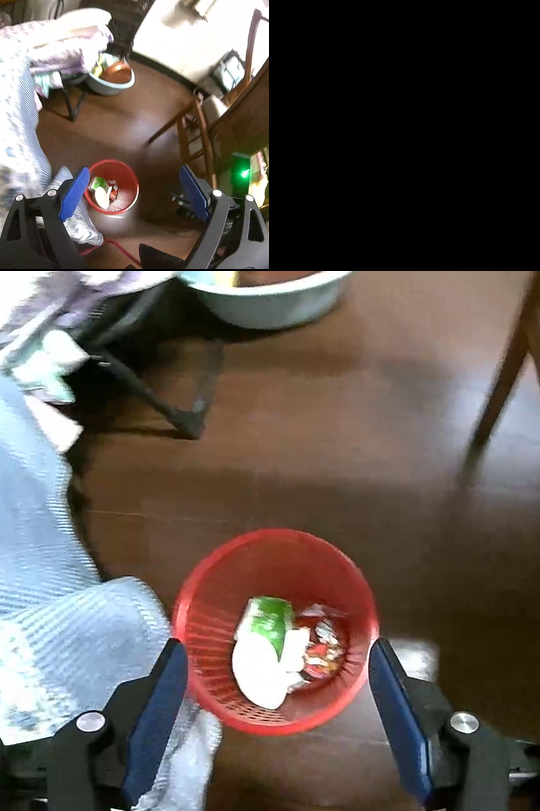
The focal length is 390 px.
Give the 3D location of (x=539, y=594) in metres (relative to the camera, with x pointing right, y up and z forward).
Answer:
(0.408, -0.079, 0.484)

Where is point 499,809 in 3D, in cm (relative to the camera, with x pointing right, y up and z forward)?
(3.9, -4.6, 4.6)

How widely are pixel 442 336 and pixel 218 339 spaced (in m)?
0.479

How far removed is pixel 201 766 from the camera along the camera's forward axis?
34.9 cm

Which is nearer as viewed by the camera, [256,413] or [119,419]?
[256,413]

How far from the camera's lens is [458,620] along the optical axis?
1.657 ft

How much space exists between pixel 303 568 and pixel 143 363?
0.661 m

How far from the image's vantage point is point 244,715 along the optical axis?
36.6cm

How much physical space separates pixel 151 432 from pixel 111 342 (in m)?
0.271

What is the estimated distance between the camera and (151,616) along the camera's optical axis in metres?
0.397

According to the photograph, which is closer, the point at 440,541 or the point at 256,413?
the point at 440,541

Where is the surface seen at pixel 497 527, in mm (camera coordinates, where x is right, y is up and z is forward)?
(352, 24, 532)

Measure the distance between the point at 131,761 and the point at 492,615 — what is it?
55.8cm

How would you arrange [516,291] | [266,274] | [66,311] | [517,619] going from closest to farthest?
1. [66,311]
2. [517,619]
3. [266,274]
4. [516,291]

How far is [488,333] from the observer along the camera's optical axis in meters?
0.648

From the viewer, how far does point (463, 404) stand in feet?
1.991

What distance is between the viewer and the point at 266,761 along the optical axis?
499 mm

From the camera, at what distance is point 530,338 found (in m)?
0.324

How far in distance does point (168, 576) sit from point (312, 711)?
14.08 inches

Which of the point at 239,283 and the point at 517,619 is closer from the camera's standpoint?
the point at 517,619

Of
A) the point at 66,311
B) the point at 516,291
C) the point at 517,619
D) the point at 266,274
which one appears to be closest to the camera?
the point at 66,311

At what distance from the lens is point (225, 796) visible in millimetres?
492

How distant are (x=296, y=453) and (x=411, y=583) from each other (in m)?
0.285
